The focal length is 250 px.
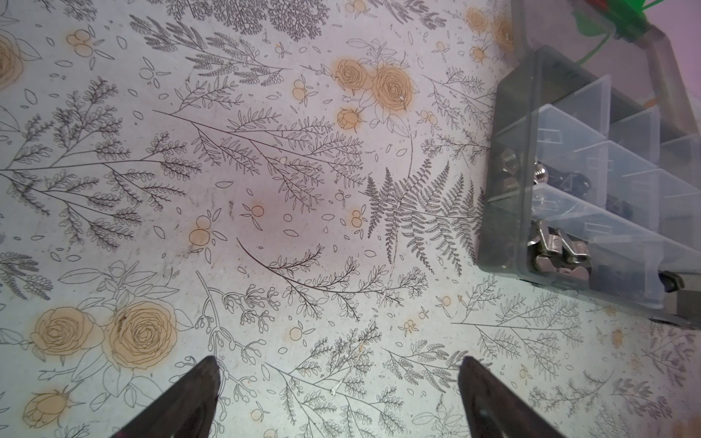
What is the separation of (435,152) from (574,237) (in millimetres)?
179

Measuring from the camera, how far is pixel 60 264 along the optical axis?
150 millimetres

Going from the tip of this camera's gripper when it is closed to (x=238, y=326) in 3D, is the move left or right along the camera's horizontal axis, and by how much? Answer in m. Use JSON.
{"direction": "left", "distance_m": 0.071}

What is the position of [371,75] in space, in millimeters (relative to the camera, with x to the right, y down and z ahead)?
(28, -133, 225)

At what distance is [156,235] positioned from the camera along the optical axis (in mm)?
165

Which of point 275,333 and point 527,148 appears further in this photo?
point 527,148

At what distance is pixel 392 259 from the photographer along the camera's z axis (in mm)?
212

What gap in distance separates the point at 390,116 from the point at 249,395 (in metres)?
0.24

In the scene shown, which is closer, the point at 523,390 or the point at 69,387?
the point at 69,387

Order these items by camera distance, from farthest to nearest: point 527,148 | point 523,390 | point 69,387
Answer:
point 523,390, point 527,148, point 69,387

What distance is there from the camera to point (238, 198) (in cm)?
18.2

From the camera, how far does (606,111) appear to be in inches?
8.77

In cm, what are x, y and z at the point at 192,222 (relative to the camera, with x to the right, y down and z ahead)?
(-10.4, -0.5, 17.2)

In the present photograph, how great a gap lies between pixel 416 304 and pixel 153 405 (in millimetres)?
186

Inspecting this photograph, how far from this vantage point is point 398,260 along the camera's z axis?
0.699 feet

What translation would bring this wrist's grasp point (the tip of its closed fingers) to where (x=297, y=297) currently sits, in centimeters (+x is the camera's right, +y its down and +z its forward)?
(-3.3, -0.3, 9.3)

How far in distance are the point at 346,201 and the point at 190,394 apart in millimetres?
155

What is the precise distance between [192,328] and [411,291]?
16.9 centimetres

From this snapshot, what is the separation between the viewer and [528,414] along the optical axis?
0.07 m

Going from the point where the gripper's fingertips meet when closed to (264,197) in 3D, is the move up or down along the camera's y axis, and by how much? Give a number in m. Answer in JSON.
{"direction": "up", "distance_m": 0.074}

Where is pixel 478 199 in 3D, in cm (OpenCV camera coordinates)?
(13.7, -2.8, 24.5)

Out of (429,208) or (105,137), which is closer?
(105,137)

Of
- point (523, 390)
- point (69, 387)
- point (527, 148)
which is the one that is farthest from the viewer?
point (523, 390)

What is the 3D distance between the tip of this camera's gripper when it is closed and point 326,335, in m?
0.10

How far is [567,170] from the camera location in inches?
9.65

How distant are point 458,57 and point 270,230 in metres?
0.26

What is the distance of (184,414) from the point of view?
0.07 meters
